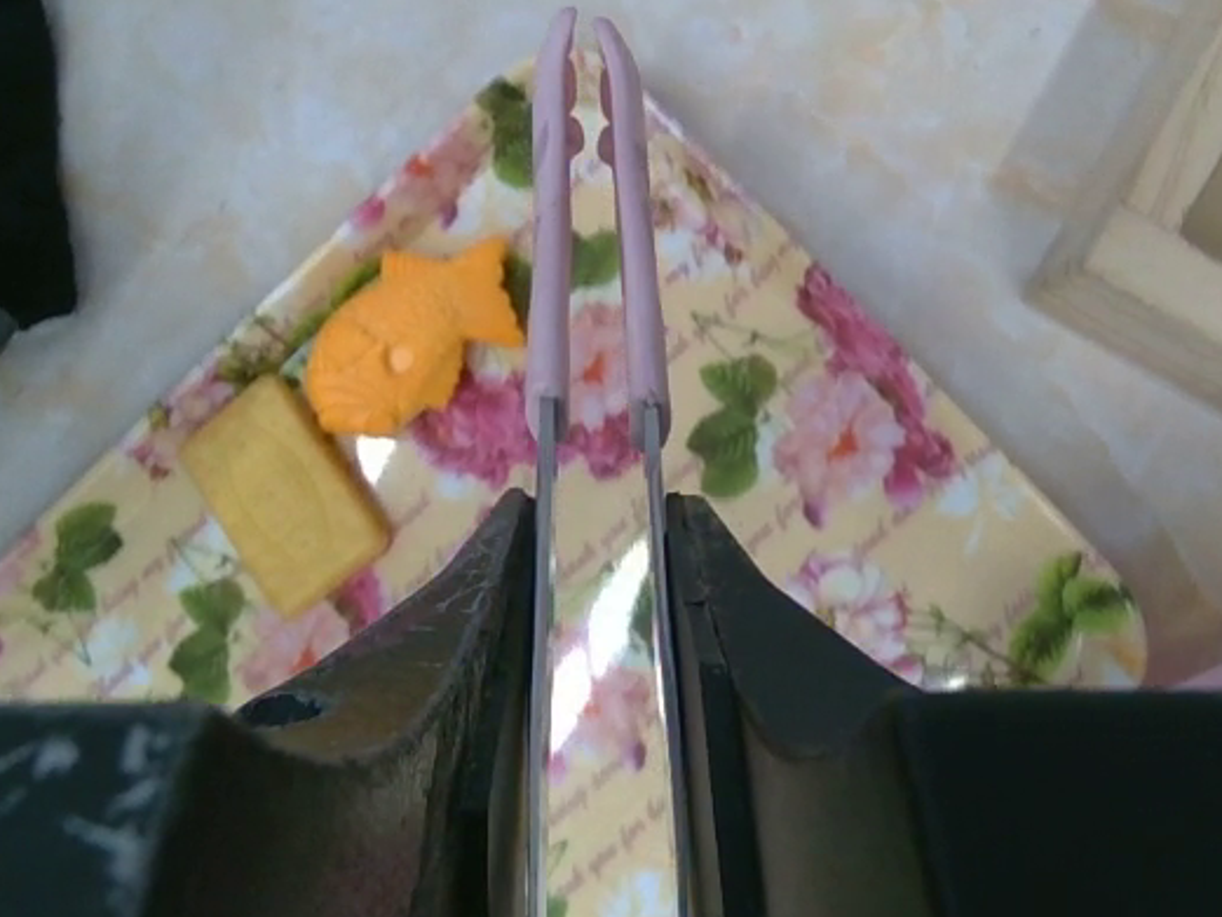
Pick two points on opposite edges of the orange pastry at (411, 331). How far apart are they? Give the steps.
Actual size ≈ 6.0 cm
Edge pixels: (315, 408), (502, 260)
Size in pixels = √((502 − 315)² + (408 − 260)²) = 238 px
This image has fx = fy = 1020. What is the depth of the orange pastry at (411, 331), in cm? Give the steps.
Distance = focal length × actual size / size in pixels = 1020 × 6.0 / 238 = 25.7 cm
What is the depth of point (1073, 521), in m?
0.25
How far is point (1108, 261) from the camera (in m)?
0.20
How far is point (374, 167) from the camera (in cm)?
27.8
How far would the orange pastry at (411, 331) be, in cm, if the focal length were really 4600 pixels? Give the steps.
Distance = focal length × actual size / size in pixels = 4600 × 6.0 / 238 = 116.0 cm
